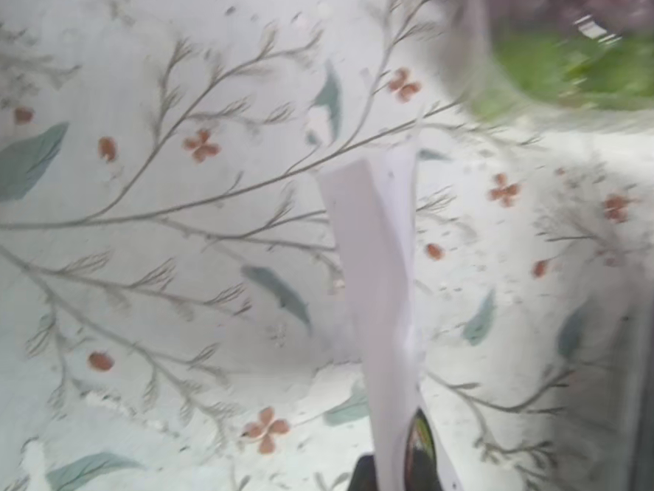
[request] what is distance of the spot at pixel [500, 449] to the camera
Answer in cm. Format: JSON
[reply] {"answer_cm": 19.3}
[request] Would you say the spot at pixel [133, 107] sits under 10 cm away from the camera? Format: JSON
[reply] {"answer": false}
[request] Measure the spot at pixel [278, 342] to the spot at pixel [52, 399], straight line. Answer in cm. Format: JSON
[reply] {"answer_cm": 7.4}
